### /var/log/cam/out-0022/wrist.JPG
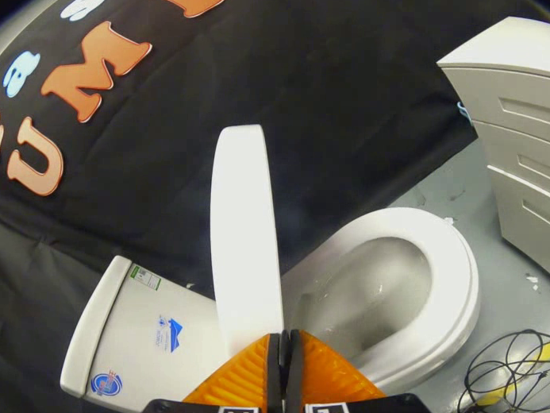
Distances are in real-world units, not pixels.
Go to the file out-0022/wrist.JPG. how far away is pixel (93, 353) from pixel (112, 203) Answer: 0.825 meters
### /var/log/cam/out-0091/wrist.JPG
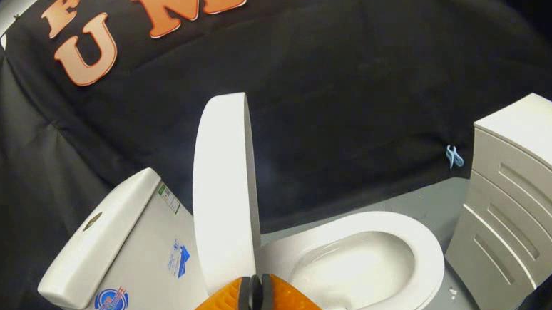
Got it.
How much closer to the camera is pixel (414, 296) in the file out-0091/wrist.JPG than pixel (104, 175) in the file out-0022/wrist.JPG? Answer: 0.586 meters
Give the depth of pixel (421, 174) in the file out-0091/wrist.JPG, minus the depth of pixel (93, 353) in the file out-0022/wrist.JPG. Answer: 0.894 meters
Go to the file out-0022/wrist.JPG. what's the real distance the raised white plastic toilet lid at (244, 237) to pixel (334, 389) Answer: 0.100 meters
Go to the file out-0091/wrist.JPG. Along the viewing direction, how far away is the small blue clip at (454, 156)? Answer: 1.058 meters
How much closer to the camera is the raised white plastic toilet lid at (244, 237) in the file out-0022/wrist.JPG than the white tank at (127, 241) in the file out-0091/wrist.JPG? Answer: 0.137 meters
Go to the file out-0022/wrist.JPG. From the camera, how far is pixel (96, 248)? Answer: 1.012 meters
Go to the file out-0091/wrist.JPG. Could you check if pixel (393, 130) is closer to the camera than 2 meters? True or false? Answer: true
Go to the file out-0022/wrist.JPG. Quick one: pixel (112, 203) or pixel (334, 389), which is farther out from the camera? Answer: pixel (112, 203)
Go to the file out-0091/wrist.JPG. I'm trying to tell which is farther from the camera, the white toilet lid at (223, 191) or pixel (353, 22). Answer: pixel (353, 22)
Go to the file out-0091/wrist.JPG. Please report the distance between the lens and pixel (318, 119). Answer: 0.990 meters
